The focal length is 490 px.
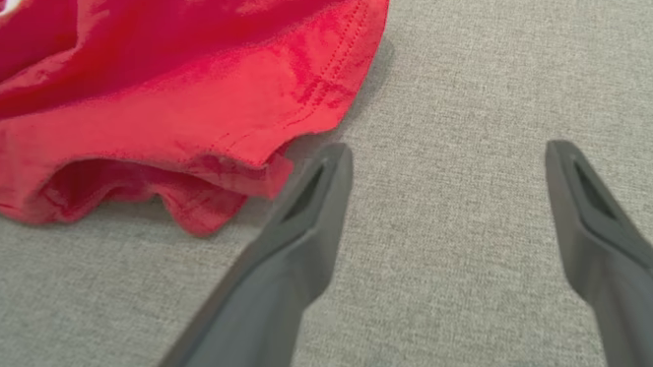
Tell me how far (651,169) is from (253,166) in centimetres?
16.3

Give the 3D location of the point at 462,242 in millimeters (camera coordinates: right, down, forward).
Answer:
(52, 23, 185)

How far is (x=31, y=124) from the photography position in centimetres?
20.3

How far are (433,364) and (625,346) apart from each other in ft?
0.350

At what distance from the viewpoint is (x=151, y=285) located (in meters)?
0.200

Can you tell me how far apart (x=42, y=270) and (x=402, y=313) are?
0.138 meters

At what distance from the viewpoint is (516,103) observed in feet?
0.721

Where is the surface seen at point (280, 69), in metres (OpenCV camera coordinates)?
(-0.021, -0.051, 0.222)

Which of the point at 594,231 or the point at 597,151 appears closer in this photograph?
the point at 594,231

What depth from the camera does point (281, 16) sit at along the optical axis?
22.3 cm

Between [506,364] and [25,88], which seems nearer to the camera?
[506,364]

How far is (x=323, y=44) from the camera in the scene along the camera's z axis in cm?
22.0

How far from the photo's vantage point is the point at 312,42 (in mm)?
222

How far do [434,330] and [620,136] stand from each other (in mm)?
123

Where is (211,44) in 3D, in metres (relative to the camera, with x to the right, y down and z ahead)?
(-0.052, -0.064, 0.230)

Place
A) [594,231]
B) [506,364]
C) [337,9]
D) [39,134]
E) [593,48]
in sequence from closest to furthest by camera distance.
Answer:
[594,231], [506,364], [39,134], [337,9], [593,48]

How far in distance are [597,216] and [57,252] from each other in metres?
0.204

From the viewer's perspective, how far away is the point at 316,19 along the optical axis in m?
0.221

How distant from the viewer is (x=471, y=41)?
9.91 inches

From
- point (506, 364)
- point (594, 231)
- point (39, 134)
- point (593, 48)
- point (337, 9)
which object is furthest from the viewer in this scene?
point (593, 48)

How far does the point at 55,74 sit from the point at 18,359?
0.362ft

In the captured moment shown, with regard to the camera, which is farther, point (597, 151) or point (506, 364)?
point (597, 151)

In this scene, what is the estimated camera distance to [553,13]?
0.858ft
